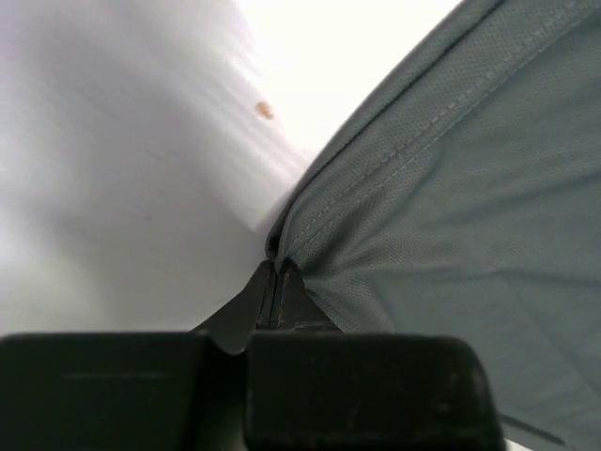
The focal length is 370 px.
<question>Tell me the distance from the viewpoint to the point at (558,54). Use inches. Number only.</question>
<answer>4.7</answer>
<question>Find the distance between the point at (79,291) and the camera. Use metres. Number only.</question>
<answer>0.142</answer>
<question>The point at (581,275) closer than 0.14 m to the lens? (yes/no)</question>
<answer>no</answer>
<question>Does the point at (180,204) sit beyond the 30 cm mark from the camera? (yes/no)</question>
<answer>no</answer>
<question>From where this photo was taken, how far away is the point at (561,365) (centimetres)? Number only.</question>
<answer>22.3</answer>
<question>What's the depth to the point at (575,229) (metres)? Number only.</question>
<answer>0.166</answer>
